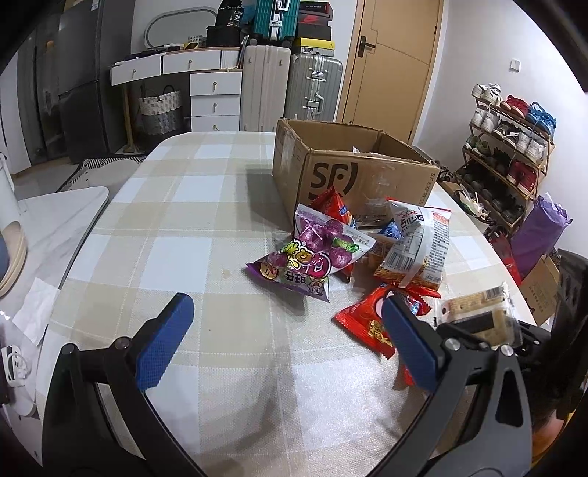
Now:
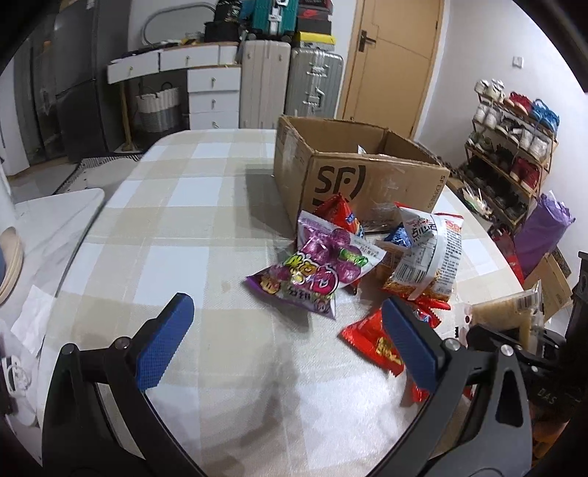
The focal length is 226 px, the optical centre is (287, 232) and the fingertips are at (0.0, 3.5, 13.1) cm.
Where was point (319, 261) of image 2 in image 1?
[313, 249]
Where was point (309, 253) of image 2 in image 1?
[305, 241]
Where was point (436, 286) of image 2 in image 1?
[424, 273]
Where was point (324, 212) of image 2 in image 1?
[319, 205]
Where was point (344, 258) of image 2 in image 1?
[337, 245]
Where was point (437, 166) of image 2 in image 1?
[426, 164]
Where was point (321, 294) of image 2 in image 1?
[316, 278]
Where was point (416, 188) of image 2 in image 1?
[407, 184]
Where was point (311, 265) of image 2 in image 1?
[306, 252]
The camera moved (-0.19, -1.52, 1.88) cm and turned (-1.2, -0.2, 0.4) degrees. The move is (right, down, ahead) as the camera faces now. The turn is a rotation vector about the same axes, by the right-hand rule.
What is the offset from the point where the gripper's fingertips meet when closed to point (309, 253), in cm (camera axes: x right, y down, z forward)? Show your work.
Match in image 1: (305, 241)
Lens distortion: small
With the camera's turn undone = (305, 241) rotated by (1.2, 0.2, -0.4) degrees = (306, 236)
Parallax in y = 236 - 253 = -17 px
Pixels from centre = 236 - 232 = 4 px
Depth = (focal length * move down - pixels from centre * move ahead) / parallax = (226 * (-1.52) - 4 * 1.88) / (-17) = (-343.52 - 7.52) / (-17) = -351.04 / (-17) = 20.6 cm
Right of the camera = (x - centre x) * depth / focal length = (309 - 287) * 20.6 / 226 = 2.0 cm
Down from the camera = (y - centre y) * depth / focal length = (253 - 232) * 20.6 / 226 = 1.9 cm
Offset = (right, down, depth) - fingertips = (2.0, 1.9, 20.6) - (0.0, 3.5, 13.1) = (2.0, -1.6, 7.5) cm
Would the fingertips close on that exact spot? no
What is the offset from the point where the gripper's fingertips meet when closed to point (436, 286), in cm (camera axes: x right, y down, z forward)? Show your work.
Match in image 1: (424, 273)
Lens distortion: too large to triangulate
Depth by eye: about 18.2 cm
Right of the camera: about 14.6 cm
Down from the camera: about 5.3 cm
Offset = (right, down, depth) - fingertips = (14.6, 5.3, 18.2) - (0.0, 3.5, 13.1) = (14.6, 1.8, 5.1) cm
Would the fingertips close on that exact spot? no
